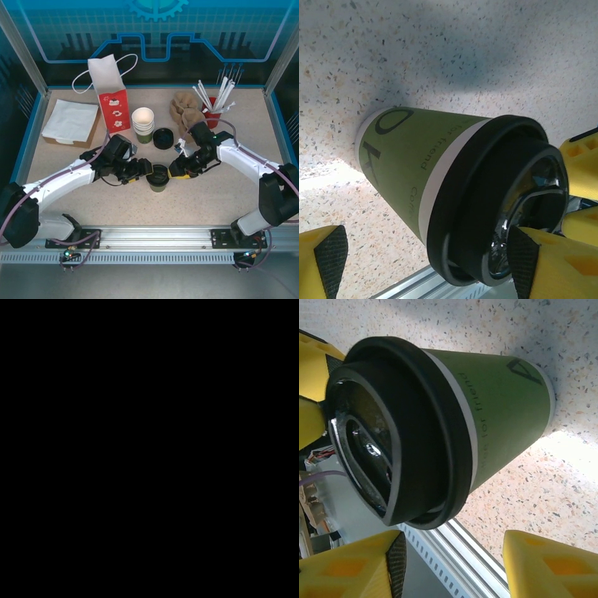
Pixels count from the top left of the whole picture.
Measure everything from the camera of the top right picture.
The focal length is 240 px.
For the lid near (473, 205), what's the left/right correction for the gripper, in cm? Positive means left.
-1.8
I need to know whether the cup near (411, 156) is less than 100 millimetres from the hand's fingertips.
yes
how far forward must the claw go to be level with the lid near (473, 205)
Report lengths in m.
0.006
